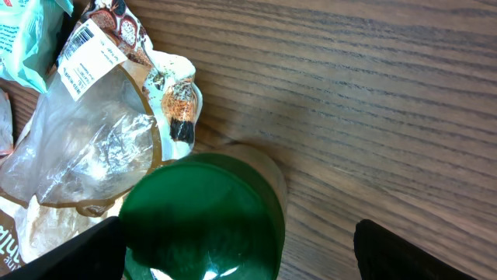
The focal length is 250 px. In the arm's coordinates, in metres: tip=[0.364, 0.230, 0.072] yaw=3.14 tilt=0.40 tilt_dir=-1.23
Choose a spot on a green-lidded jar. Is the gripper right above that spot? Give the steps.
Green-lidded jar: pixel (204, 208)
Where the gripper would land: (245, 231)
Error right in the picture ≈ -0.013 m
Error up in the picture ≈ 0.011 m
Picture right, in the arm's axes = (cos(yaw), sin(yaw)) = (cos(3.14), sin(3.14)) = (-1.000, 0.002)
Picture up, in the arm's axes = (-sin(yaw), cos(yaw)) = (-0.002, -1.000)
Move = error right × picture right + error up × picture up = -0.013 × (-1.000, 0.002) + 0.011 × (-0.002, -1.000) = (0.013, -0.011) m
Goal = tip + move = (0.364, 0.230) + (0.013, -0.011) = (0.377, 0.219) m
Length of the move = √(0.013² + (-0.011)²) = 0.017 m
Lined up (within 0.02 m)? 0.017 < 0.02, so yes
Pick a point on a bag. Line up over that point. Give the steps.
Bag: pixel (114, 120)
Where the gripper would land: (245, 231)
Error right in the picture ≈ -0.085 m
Error up in the picture ≈ 0.043 m
Picture right, in the arm's axes = (cos(yaw), sin(yaw)) = (cos(3.14), sin(3.14)) = (-1.000, 0.002)
Picture up, in the arm's axes = (-sin(yaw), cos(yaw)) = (-0.002, -1.000)
Move = error right × picture right + error up × picture up = -0.085 × (-1.000, 0.002) + 0.043 × (-0.002, -1.000) = (0.085, -0.043) m
Goal = tip + move = (0.364, 0.230) + (0.085, -0.043) = (0.449, 0.187) m
Length of the move = √(0.085² + (-0.043)²) = 0.095 m
Lined up to begin with (within 0.02 m)? 0.095 ≥ 0.02, so no
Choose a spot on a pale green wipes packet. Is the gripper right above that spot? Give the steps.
Pale green wipes packet: pixel (32, 18)
Where the gripper would land: (245, 231)
Error right in the picture ≈ -0.144 m
Error up in the picture ≈ 0.107 m
Picture right, in the arm's axes = (cos(yaw), sin(yaw)) = (cos(3.14), sin(3.14)) = (-1.000, 0.002)
Picture up, in the arm's axes = (-sin(yaw), cos(yaw)) = (-0.002, -1.000)
Move = error right × picture right + error up × picture up = -0.144 × (-1.000, 0.002) + 0.107 × (-0.002, -1.000) = (0.144, -0.107) m
Goal = tip + move = (0.364, 0.230) + (0.144, -0.107) = (0.508, 0.123) m
Length of the move = √(0.144² + (-0.107)²) = 0.179 m
Lined up (within 0.02 m)? 0.179 ≥ 0.02, so no
